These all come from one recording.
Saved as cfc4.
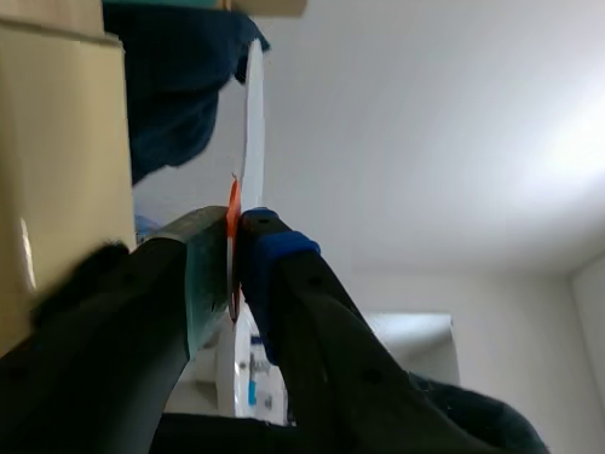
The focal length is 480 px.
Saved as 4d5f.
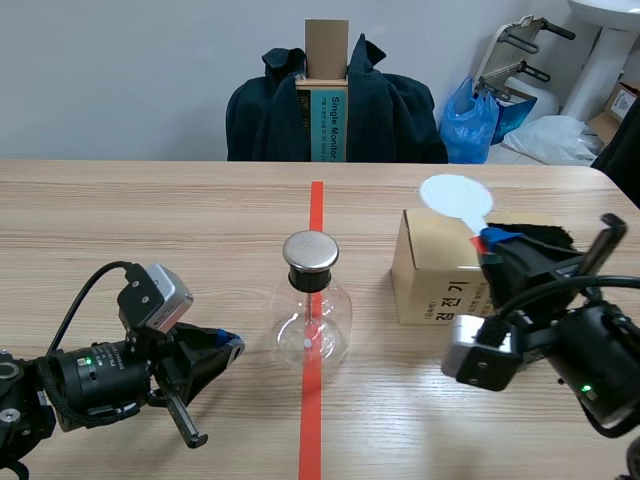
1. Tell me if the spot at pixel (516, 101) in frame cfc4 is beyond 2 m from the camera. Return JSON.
{"result": false}
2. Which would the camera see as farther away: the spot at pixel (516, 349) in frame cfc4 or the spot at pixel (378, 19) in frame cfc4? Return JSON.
{"result": "spot at pixel (516, 349) in frame cfc4"}
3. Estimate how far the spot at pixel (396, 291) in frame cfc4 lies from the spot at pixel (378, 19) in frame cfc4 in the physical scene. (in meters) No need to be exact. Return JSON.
{"result_m": 1.6}
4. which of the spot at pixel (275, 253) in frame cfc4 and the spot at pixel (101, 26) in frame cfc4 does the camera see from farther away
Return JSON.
{"result": "spot at pixel (101, 26) in frame cfc4"}
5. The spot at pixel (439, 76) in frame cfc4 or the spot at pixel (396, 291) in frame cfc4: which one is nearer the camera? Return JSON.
{"result": "spot at pixel (439, 76) in frame cfc4"}
